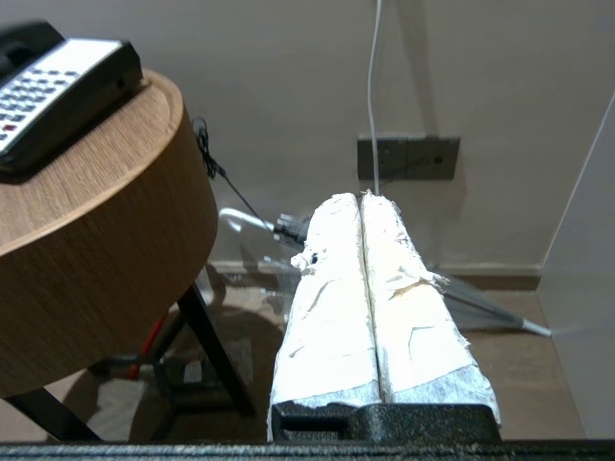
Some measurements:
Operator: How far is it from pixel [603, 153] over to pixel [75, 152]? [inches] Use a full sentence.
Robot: The distance separating pixel [603, 153] and pixel [75, 152] is roughly 28.8 inches.
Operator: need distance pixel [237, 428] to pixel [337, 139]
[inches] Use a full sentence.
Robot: Pixel [337, 139] lies at a distance from pixel [237, 428] of about 21.8 inches.
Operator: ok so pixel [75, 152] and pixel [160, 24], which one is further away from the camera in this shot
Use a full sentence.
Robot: Of pixel [75, 152] and pixel [160, 24], the more remote from the camera is pixel [160, 24].
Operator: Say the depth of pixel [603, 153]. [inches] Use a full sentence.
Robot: Pixel [603, 153] appears at a camera distance of 24.9 inches.
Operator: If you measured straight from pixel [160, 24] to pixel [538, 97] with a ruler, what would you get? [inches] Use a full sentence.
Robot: The 3D distance between pixel [160, 24] and pixel [538, 97] comes to 22.7 inches.
